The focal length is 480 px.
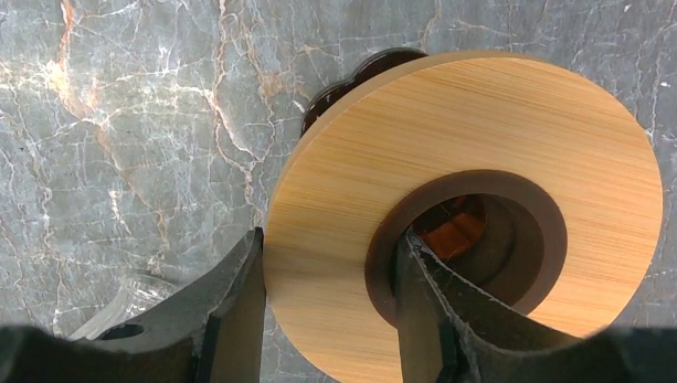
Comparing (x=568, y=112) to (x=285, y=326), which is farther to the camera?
(x=285, y=326)

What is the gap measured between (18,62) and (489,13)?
0.679 ft

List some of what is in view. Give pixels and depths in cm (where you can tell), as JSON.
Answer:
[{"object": "wooden ring", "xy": [490, 129]}, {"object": "dripper", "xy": [451, 231], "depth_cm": 16.2}]

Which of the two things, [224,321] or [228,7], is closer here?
[224,321]

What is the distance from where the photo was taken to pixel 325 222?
13.2 cm

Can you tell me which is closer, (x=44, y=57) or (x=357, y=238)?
(x=357, y=238)

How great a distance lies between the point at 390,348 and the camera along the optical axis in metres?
0.15

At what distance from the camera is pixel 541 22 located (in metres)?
0.22

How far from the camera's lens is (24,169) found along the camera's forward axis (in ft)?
0.72

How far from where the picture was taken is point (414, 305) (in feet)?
0.33

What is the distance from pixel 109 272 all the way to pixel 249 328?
0.593 feet

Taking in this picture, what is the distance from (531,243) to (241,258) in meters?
0.09

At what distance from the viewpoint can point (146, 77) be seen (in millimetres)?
209

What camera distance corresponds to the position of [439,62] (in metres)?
0.12

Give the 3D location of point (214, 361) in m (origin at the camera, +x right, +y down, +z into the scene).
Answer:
(-0.018, 0.025, 0.069)

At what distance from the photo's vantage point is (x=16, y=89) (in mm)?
206

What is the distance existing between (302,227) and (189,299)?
4.7 centimetres

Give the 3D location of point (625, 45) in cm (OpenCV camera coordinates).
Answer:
(13.7, -6.9, 22.5)
